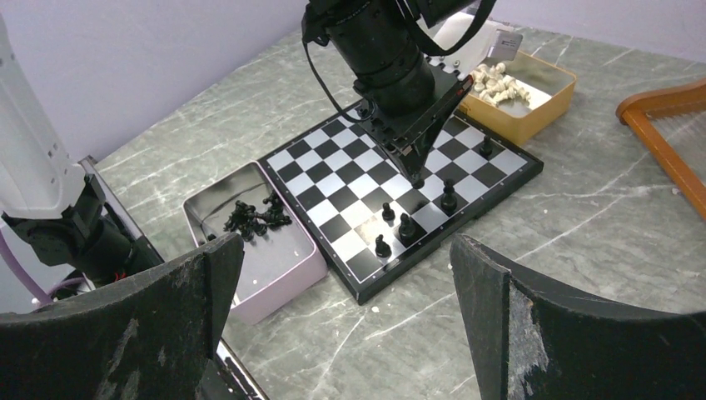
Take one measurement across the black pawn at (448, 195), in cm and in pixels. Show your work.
Physical span ≈ 3.8 cm
Edge pixels: (448, 179), (448, 211)
Span in the image = 211 - 179 = 32 px
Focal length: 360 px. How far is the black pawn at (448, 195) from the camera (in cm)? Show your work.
Distance = focal length × physical span / span in the image = 360 × 3.8 / 32 = 42.8 cm
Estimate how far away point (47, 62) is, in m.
0.564
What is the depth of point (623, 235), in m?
0.379
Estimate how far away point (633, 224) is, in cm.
38.4
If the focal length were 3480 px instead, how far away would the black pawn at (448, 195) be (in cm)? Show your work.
Distance = focal length × physical span / span in the image = 3480 × 3.8 / 32 = 413.2 cm
